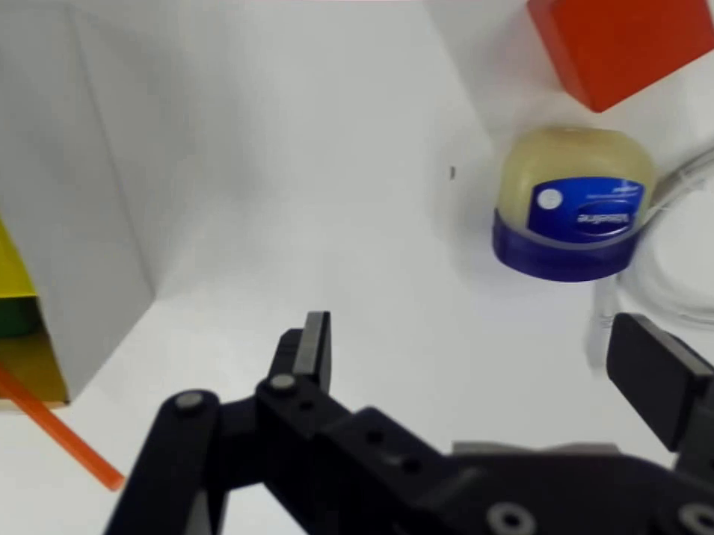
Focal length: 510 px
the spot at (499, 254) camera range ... 27 centimeters
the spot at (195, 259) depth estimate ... 32 centimeters
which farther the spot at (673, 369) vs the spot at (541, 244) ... the spot at (541, 244)
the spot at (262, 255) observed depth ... 32 centimeters
